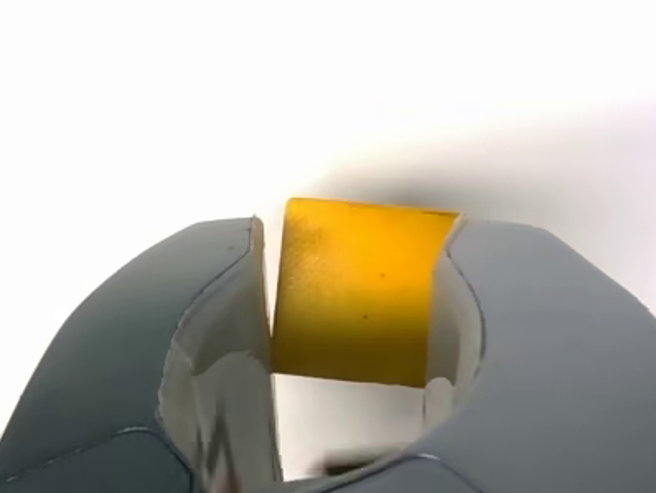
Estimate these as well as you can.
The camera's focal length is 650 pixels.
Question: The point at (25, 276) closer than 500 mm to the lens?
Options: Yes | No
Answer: Yes

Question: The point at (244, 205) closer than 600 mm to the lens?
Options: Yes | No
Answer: Yes

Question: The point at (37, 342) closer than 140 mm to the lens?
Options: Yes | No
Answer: No

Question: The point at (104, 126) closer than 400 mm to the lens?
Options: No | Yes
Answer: Yes

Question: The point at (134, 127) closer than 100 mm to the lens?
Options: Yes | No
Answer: No

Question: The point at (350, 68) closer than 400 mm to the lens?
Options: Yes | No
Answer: Yes

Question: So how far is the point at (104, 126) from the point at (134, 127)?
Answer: 13 mm

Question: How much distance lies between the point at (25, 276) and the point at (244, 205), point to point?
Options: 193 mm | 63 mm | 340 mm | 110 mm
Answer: 110 mm

